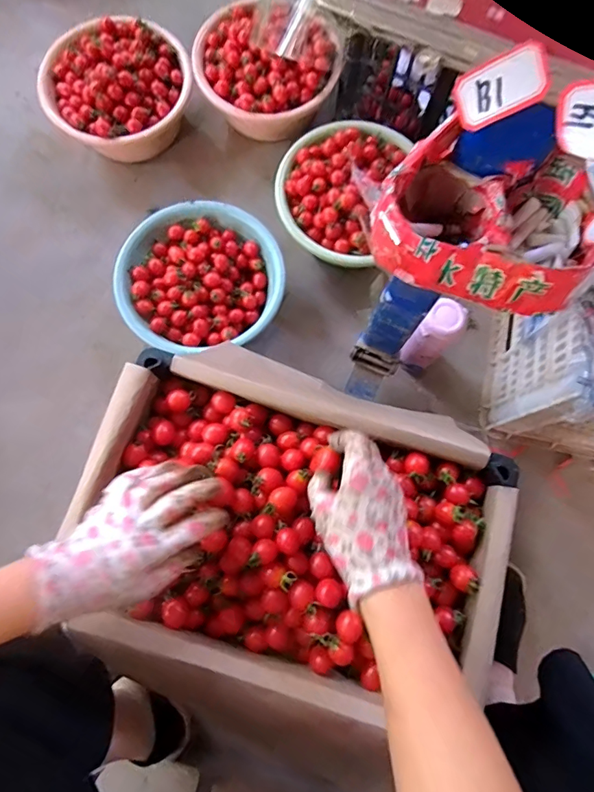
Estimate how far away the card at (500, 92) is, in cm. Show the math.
Opposite edges: (454, 109), (547, 64)
Actual size ~ 4.6 cm
Size in pixels = sqrt((547 - 454)**2 + (109 - 64)**2) = 103 px
Focal length ~ 460 px
Depth = focal length * actual size / size in pixels = 460 * 4.6 / 103 = 20.5 cm
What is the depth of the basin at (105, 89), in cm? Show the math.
Opposite edges: (36, 89), (192, 89)
Actual size ~ 28.3 cm
Size in pixels = 192 - 36 = 156 px
Depth = focal length * actual size / size in pixels = 460 * 28.3 / 156 = 83.4 cm
